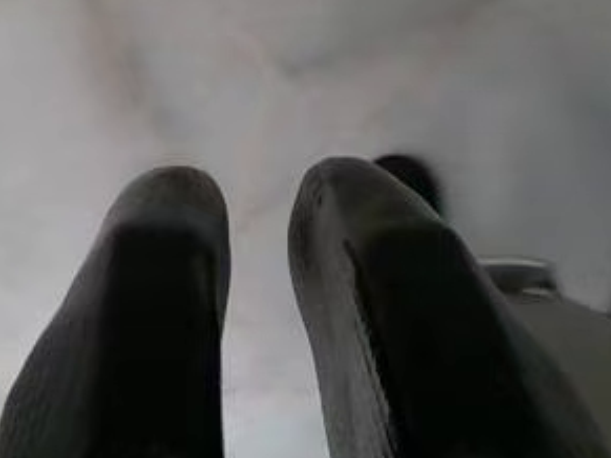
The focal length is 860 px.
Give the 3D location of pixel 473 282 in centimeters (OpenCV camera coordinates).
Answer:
(1.4, 0.4, 7.4)

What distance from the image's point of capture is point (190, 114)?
66.0 cm

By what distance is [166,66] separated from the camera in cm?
65.6

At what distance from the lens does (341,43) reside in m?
0.66

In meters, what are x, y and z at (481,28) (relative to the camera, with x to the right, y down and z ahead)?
(0.135, -0.155, 0.667)

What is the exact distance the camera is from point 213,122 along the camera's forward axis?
0.66 m

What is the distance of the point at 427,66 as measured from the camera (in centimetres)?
66.5

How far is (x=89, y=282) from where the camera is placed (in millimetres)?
74

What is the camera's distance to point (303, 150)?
0.67 m

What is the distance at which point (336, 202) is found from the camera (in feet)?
0.28

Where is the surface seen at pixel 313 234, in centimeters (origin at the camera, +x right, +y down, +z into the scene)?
(0.1, 0.0, 9.2)

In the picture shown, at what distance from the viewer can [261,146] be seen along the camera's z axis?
0.67 meters
